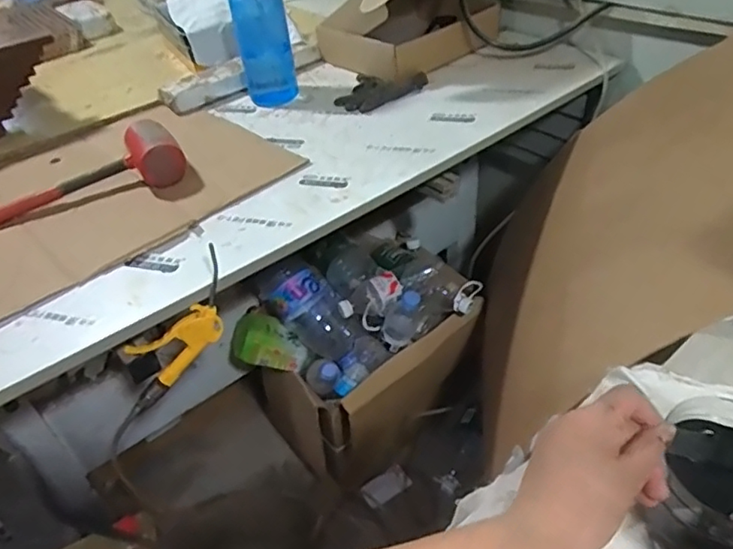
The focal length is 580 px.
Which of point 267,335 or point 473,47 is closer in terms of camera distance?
point 267,335

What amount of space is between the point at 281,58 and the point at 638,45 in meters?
0.717

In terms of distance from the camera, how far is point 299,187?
94.0 centimetres

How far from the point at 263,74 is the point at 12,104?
491mm

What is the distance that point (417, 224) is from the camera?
1.578m

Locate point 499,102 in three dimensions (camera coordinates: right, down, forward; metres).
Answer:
(0.259, -0.335, 1.125)

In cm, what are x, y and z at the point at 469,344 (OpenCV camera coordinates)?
(25.9, 17.6, 145.4)

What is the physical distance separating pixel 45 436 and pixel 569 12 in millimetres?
1382

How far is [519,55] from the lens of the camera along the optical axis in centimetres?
125.7

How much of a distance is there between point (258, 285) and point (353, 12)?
1.902 ft

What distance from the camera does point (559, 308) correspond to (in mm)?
855

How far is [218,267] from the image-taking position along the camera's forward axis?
2.513 feet

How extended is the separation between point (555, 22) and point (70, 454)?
141.8cm

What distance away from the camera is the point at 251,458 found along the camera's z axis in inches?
64.37

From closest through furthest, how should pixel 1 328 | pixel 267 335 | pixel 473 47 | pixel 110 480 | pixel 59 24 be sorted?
1. pixel 1 328
2. pixel 267 335
3. pixel 473 47
4. pixel 59 24
5. pixel 110 480

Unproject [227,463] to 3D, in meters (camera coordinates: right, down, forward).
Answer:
(-0.396, 0.537, 1.644)

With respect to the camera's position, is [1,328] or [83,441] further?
[83,441]

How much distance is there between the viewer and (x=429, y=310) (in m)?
1.305

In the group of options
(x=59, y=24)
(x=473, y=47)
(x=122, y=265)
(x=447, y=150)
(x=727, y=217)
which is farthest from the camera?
(x=59, y=24)

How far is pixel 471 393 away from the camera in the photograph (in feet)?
4.960

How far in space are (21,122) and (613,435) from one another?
1.260m

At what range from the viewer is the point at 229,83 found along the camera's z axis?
1233 millimetres

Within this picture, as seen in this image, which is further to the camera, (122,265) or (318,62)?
(318,62)
